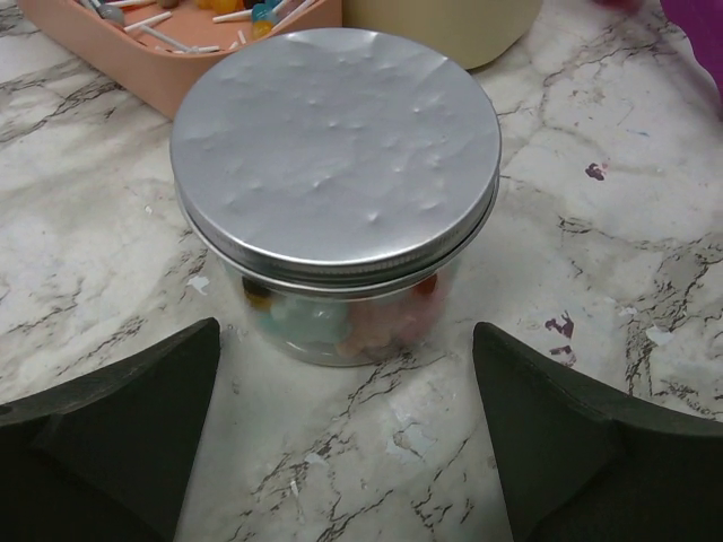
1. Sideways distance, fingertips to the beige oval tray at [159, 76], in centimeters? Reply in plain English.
The left-right offset of the beige oval tray at [159, 76] with respect to the end effector is 8 cm to the left.
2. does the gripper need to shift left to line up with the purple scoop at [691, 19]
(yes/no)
no
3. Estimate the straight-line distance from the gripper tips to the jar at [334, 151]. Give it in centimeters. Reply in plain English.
Straight-line range from the fingertips to the jar at [334, 151]: 7 cm.
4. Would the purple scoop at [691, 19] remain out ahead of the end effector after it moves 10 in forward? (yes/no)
no
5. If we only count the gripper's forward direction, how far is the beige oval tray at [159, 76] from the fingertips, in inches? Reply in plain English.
Along the tool axis, the beige oval tray at [159, 76] sits beyond the tool tip by 4 in.
